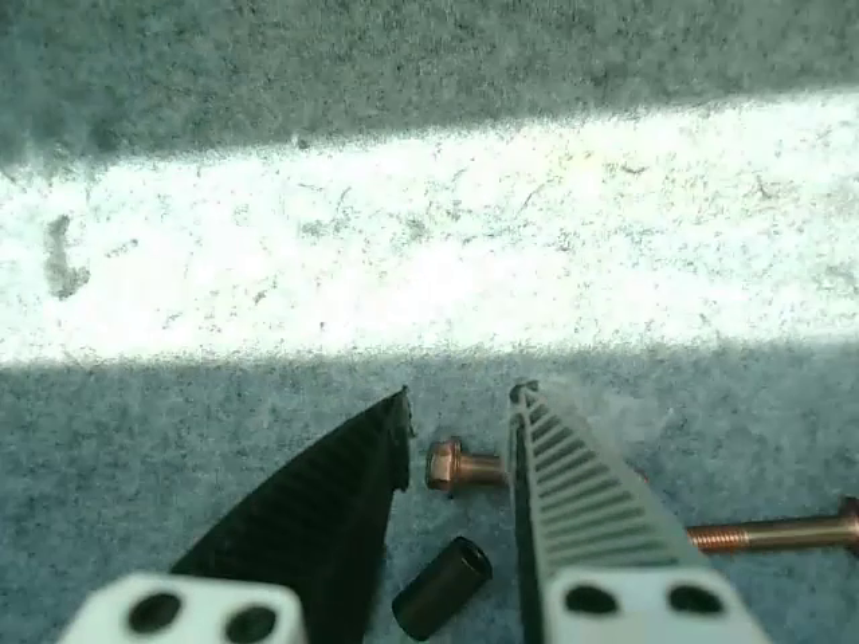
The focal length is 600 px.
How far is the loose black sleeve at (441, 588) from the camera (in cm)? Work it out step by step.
Actual size: about 1.7 cm
Edges: (423, 570), (461, 608)
Size in the image = sqrt((461 - 423)^2 + (608 - 570)^2) = 54 px
Distance = focal length * actual size / size in the image = 600 * 1.7 / 54 = 18.9 cm
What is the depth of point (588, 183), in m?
0.195
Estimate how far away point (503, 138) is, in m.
0.193
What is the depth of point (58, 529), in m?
0.216
